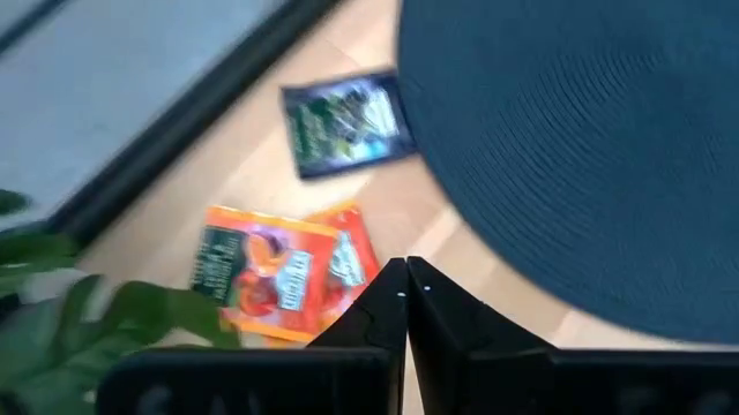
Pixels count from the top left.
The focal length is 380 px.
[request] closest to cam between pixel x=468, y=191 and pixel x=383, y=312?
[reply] Pixel x=383, y=312
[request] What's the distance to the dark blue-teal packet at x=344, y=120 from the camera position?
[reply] 23.6 cm
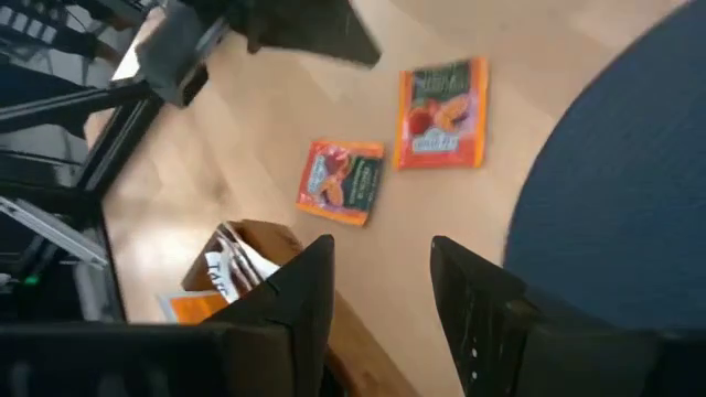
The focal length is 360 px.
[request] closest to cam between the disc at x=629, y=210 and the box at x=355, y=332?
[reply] The disc
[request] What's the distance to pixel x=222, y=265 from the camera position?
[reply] 24.9 cm
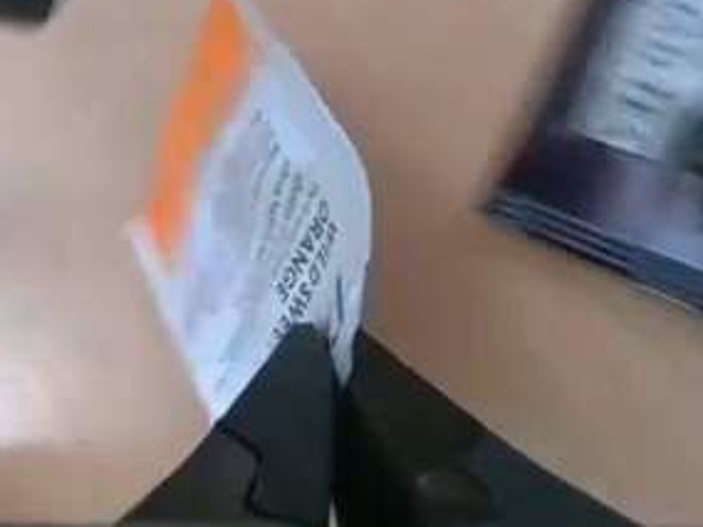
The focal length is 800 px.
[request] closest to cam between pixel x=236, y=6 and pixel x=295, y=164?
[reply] Pixel x=295, y=164
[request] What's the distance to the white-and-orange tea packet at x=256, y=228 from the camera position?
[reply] 12.6 cm
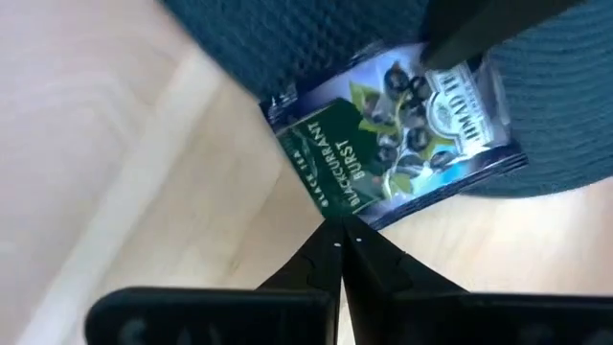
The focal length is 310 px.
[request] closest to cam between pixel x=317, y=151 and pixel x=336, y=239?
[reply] Pixel x=336, y=239
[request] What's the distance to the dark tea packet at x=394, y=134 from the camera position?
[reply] 10.7 cm
